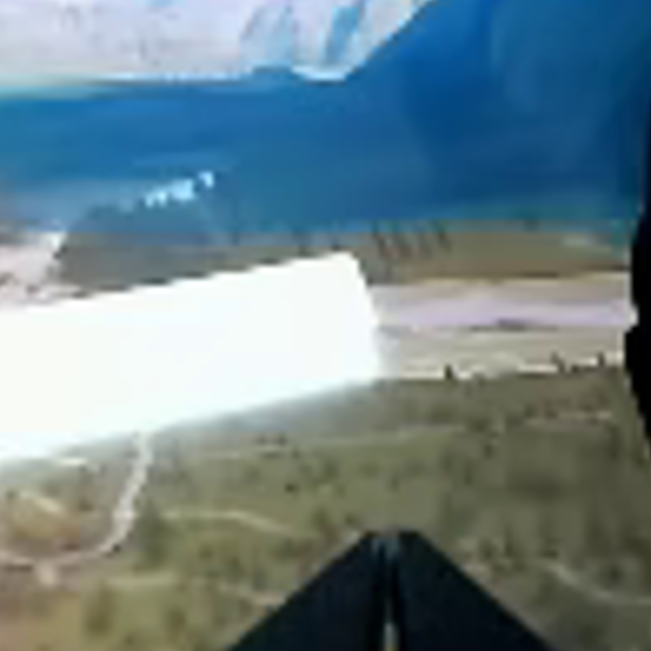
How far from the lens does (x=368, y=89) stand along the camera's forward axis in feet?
2.477

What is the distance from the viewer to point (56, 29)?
70.7 centimetres

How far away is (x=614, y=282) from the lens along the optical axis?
756mm

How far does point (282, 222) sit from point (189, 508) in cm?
14.2

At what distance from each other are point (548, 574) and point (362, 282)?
0.151 m

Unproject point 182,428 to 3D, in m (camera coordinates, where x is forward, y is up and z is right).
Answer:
(0.652, -0.042, -0.058)

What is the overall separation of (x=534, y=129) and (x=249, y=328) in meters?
0.192

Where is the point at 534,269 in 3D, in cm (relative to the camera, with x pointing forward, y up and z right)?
(74.4, 2.6, 9.8)

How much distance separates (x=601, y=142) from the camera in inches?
31.11

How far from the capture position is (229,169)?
71.0 cm

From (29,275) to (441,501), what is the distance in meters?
0.196

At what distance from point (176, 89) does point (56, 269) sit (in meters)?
0.109

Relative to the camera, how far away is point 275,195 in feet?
2.339

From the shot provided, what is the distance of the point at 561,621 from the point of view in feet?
2.196

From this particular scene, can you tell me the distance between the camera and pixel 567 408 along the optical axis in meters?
0.717

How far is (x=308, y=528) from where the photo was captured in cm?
65.1

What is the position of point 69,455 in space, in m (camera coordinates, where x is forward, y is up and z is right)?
(0.632, -0.051, -0.101)

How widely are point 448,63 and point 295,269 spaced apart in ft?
0.484
